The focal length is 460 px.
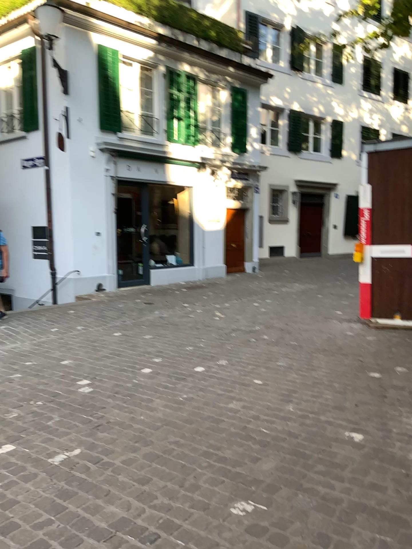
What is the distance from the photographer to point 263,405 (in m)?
3.42

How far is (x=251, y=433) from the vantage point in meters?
2.95

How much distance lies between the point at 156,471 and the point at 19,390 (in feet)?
6.44

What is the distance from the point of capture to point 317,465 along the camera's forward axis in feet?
8.27

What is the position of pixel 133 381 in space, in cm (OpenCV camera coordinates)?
(-64, 101, 407)

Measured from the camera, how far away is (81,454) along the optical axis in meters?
2.70

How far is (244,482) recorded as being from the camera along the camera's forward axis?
7.77ft

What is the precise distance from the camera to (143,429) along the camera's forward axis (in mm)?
3057

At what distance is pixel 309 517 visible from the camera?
2086 millimetres

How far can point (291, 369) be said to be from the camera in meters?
4.27

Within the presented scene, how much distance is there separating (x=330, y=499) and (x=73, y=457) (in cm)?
146

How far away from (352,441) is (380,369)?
162 cm

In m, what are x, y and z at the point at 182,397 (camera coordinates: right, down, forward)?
(-0.18, 1.02, 3.65)

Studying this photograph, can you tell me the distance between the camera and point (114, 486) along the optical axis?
235 cm

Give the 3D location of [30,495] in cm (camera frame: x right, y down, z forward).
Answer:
(-88, 114, 229)
